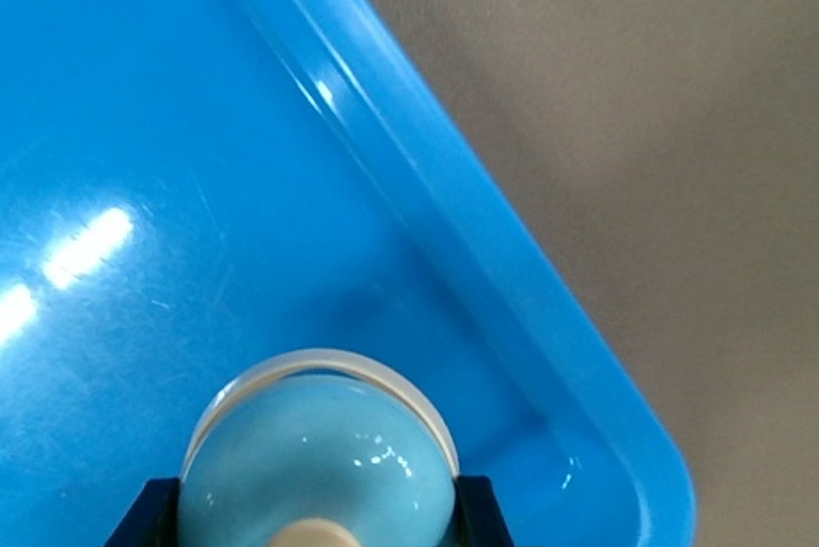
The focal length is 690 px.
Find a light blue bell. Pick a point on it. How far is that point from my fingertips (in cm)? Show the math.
Where the fingertips would meet: at (316, 506), depth ≈ 16.4 cm
Light blue bell: at (319, 530), depth ≈ 12.6 cm
Ahead = object depth - fingertip depth = 12.6 - 16.4 = -3.8 cm
Right of the fingertips ≈ 0.3 cm
Down from the fingertips ≈ -1.0 cm
Total distance = √(ahead² + right² + down²) = √((-3.8)² + 0.3² + (-1.0)²) = 3.9 cm
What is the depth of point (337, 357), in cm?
15.8
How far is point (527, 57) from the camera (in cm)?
18.1
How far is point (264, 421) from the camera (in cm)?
13.7
